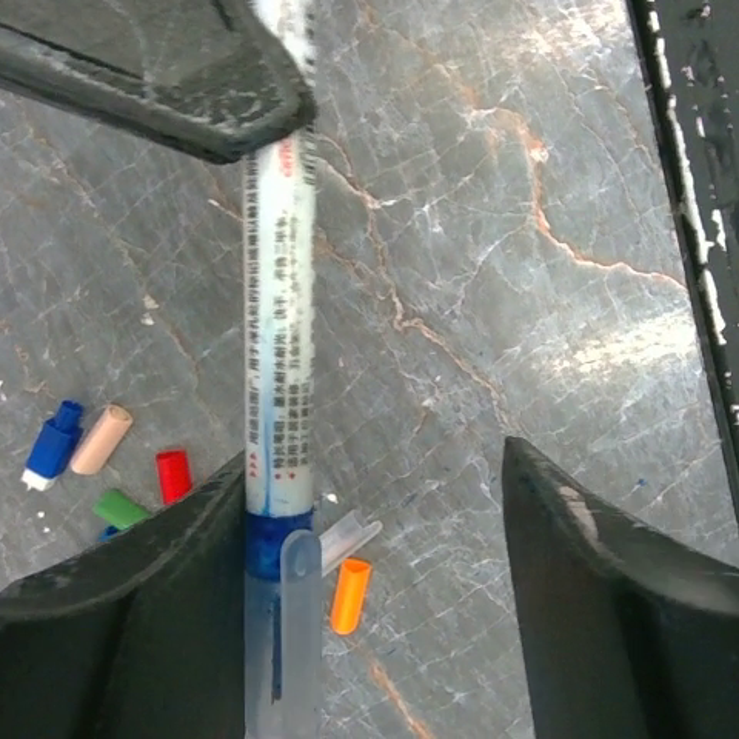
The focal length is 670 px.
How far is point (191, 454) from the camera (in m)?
0.28
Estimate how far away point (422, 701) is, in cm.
29.8
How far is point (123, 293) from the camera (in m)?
0.27
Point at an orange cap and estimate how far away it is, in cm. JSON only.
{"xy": [353, 570], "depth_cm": 28.1}
